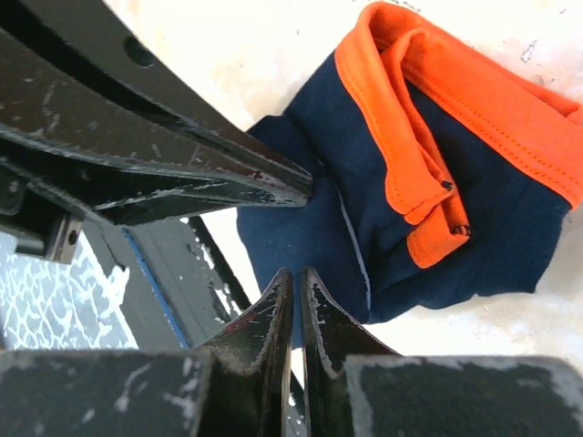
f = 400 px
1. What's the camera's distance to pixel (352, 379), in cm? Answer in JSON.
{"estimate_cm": 3.5}
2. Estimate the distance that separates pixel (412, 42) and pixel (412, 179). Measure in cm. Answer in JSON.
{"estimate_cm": 4.9}
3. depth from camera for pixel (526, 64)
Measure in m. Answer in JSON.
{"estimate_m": 0.128}
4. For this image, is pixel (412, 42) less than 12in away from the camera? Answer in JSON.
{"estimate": true}
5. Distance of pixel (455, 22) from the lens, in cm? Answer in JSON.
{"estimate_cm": 13.9}
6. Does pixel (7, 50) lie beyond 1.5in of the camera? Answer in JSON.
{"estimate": true}
